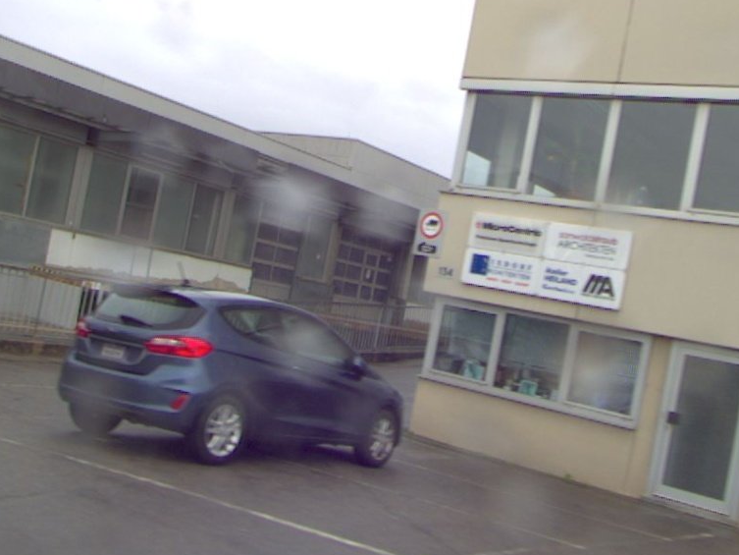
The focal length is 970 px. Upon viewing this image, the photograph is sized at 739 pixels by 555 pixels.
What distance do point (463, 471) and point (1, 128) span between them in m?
15.4

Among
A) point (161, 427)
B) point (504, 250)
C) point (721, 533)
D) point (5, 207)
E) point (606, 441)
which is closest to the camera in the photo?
point (161, 427)

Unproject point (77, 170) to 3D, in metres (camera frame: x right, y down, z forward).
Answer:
(-7.31, -2.57, 24.05)

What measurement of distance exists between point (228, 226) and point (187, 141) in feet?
20.5

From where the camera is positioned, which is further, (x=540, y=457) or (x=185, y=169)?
(x=185, y=169)

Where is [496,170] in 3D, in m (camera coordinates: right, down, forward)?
(2.07, -1.69, 15.97)

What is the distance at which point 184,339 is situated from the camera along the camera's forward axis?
783cm

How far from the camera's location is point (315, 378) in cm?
900

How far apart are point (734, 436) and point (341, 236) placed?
72.5 ft

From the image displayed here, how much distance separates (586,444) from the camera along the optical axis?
43.7ft

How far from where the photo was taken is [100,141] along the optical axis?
2397 centimetres

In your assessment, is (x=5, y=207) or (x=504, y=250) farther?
(x=5, y=207)

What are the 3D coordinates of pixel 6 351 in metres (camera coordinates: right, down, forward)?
(-5.62, 1.09, 14.82)

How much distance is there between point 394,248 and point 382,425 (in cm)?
2673

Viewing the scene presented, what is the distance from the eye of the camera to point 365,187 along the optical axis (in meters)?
33.8

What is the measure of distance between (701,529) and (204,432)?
6.51 metres

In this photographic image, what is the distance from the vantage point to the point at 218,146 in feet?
76.8

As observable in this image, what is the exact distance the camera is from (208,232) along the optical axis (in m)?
28.7

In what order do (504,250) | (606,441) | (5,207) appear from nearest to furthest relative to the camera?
(606,441)
(504,250)
(5,207)

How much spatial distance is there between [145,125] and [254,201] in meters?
8.24

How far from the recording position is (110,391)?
25.6ft

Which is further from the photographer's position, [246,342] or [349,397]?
[349,397]

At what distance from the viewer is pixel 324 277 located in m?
32.9
